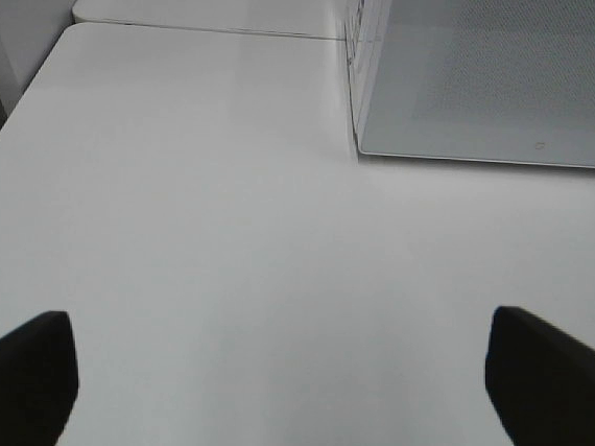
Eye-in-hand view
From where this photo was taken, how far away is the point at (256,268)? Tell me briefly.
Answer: Somewhere near 440 mm.
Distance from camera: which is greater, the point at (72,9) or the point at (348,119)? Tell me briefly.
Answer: The point at (72,9), I'd say.
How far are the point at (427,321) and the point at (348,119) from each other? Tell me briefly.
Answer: approx 264 mm
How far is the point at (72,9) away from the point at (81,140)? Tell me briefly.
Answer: I get 274 mm.
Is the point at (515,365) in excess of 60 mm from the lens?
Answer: Yep
